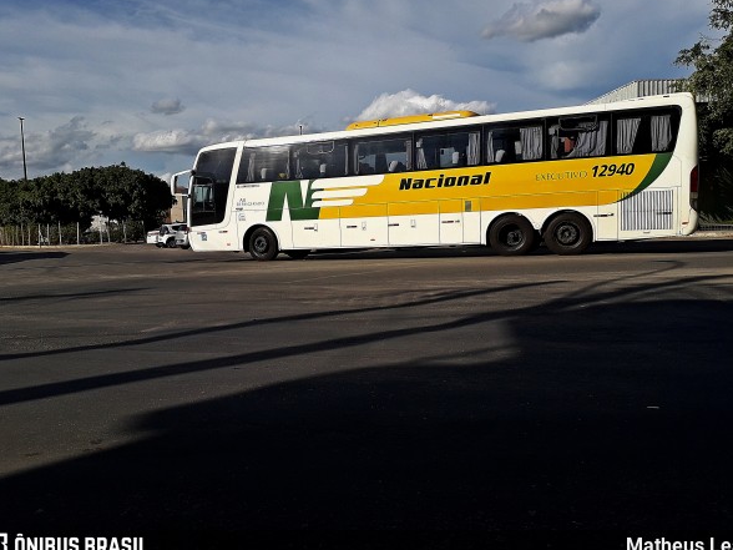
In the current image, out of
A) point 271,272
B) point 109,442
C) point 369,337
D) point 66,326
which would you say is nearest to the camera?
point 109,442

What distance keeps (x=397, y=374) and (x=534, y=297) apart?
15.6ft

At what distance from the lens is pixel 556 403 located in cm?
459

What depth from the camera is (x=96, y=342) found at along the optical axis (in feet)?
24.7

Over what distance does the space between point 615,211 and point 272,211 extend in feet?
31.1

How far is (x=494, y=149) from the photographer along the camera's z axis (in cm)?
1773

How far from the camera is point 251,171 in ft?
67.5

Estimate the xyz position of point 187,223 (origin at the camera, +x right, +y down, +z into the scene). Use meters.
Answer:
(-5.66, -1.62, 21.81)

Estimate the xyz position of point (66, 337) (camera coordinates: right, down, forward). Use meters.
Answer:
(-3.46, 0.72, 7.95)

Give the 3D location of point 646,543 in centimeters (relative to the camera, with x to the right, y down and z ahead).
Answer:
(109, 104, 271)

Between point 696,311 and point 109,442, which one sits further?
point 696,311

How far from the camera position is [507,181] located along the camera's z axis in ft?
57.6

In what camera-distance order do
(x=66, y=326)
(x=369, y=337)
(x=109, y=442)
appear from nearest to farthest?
1. (x=109, y=442)
2. (x=369, y=337)
3. (x=66, y=326)

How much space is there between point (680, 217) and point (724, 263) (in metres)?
2.84

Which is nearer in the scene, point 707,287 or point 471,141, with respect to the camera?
point 707,287

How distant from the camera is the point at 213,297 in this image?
11.5m

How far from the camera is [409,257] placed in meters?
20.3

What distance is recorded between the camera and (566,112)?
56.0ft

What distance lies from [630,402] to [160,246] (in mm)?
42489

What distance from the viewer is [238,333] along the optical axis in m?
7.83

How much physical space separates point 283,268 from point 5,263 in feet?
49.5

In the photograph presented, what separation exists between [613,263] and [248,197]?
10.9 m

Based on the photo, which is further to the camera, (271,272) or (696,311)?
(271,272)
